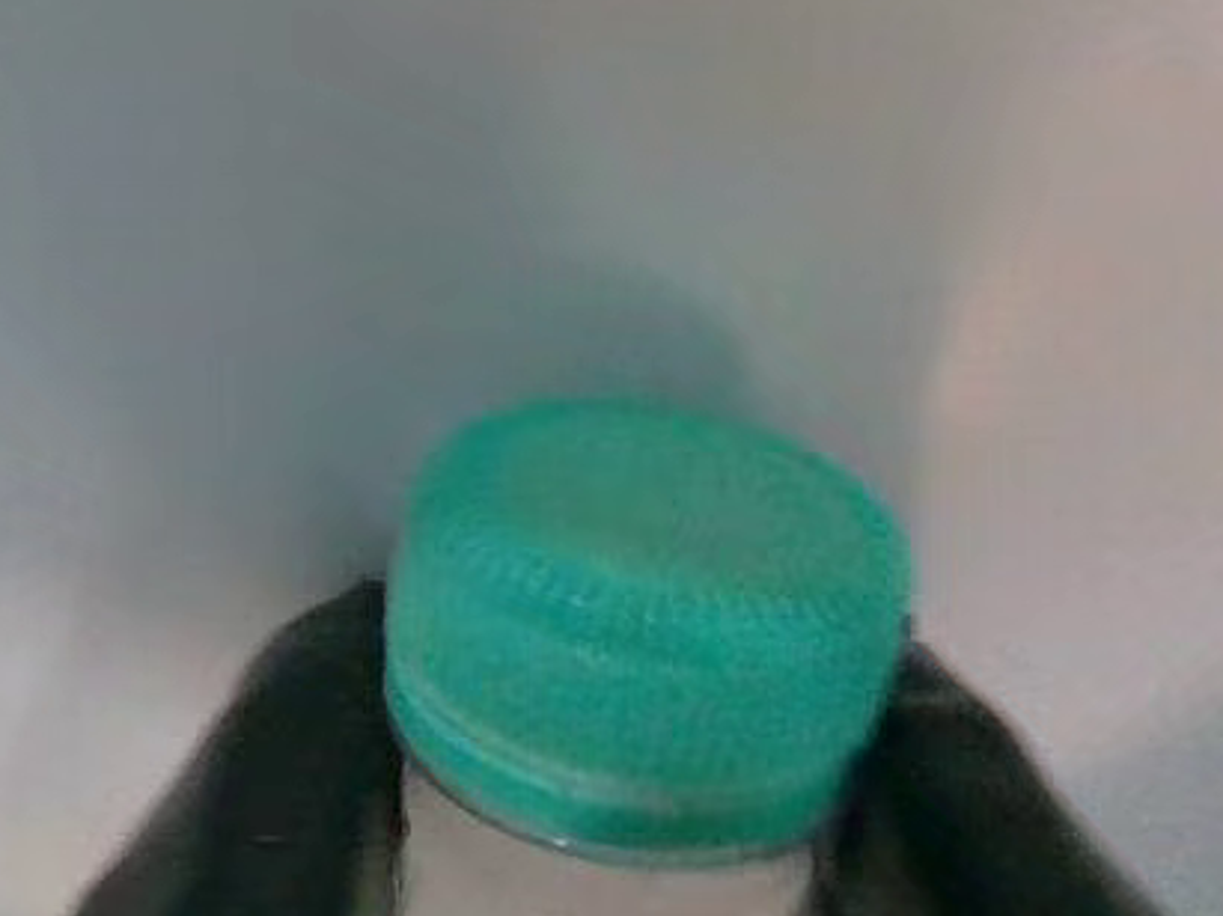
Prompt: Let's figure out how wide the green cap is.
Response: 3.2 cm

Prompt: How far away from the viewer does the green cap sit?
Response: 6.9 cm

